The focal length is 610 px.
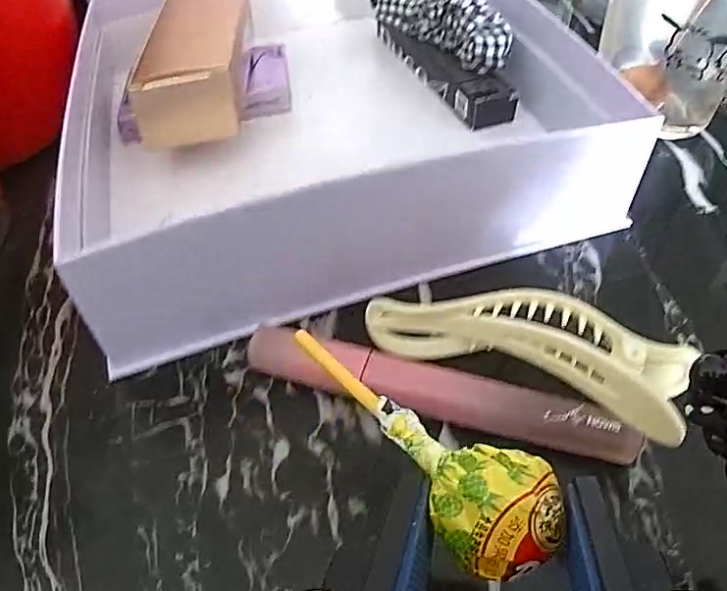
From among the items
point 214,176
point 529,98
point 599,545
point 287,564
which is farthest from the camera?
point 529,98

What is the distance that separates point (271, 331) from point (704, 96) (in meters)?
0.242

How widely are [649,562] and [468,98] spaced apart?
0.237m

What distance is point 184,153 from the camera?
278mm

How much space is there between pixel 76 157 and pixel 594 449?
8.45 inches

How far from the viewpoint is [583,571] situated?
8.4 cm

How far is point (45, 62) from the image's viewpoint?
26.5 centimetres

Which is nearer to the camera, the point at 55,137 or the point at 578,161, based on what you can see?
the point at 578,161

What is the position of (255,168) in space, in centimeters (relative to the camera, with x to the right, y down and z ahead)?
(-5.0, -5.7, 26.8)

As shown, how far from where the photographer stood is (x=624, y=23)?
0.258m

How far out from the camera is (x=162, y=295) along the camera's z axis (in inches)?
7.40

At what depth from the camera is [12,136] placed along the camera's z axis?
10.68 inches

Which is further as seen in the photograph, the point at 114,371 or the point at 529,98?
the point at 529,98

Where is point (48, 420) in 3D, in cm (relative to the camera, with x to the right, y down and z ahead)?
(-11.7, 4.2, 19.5)

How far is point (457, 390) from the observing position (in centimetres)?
18.4

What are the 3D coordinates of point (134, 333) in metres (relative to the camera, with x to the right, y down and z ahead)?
(-0.079, 0.012, 0.195)

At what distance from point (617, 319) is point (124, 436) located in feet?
0.607

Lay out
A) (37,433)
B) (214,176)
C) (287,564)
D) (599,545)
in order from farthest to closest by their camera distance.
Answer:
1. (214,176)
2. (37,433)
3. (287,564)
4. (599,545)

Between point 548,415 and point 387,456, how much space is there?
0.052 m

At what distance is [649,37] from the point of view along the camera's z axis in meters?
0.248

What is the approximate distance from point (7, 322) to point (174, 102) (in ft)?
0.372

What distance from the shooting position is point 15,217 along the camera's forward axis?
26.4 centimetres

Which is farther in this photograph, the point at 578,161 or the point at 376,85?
the point at 376,85
